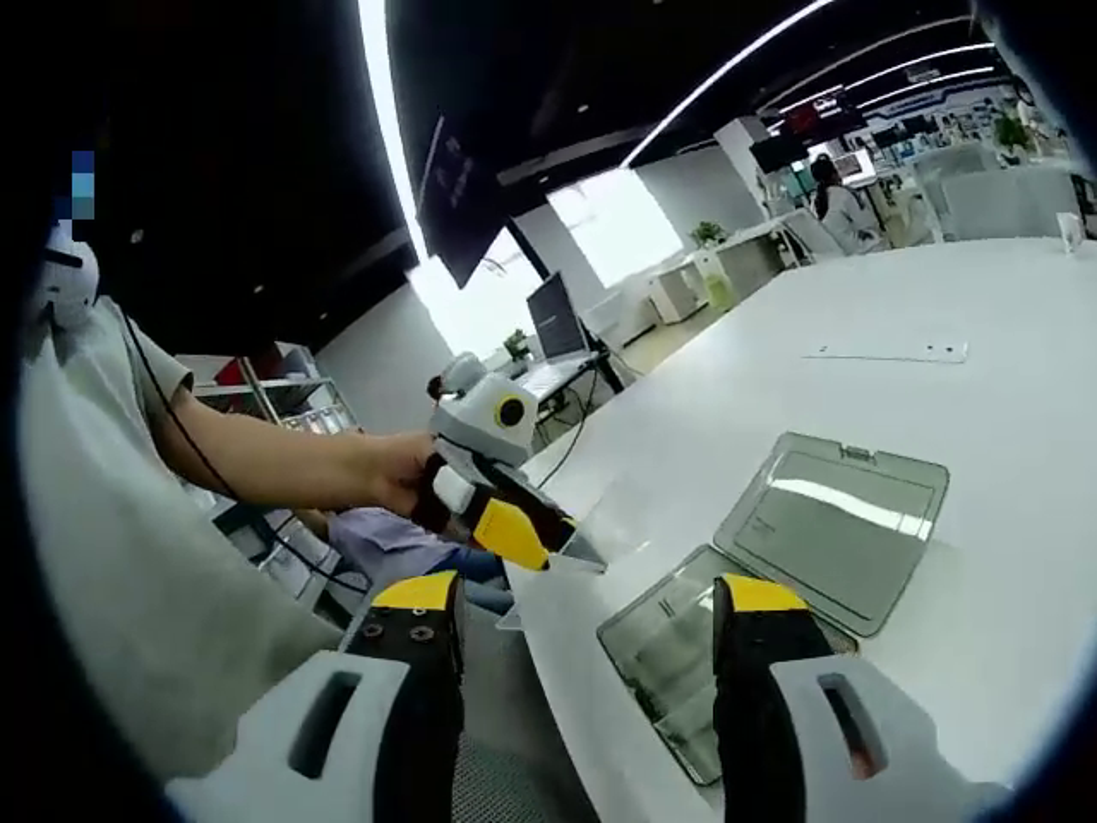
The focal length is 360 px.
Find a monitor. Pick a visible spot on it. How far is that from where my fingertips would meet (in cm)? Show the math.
Where the fingertips would meet: at (607, 564), depth: about 12.8 cm
Monitor: at (557, 326), depth: about 103.3 cm
Ahead = object depth - fingertip depth = 103.3 - 12.8 = 90.5 cm
Right of the fingertips: about -6.8 cm
Down from the fingertips: about -31.9 cm
Straight-line distance = sqrt(ahead^2 + right^2 + down^2) = sqrt(90.5^2 + (-6.8)^2 + (-31.9)^2) = 96.2 cm
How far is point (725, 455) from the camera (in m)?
0.44
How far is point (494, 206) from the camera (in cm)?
71.6
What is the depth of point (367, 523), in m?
1.10
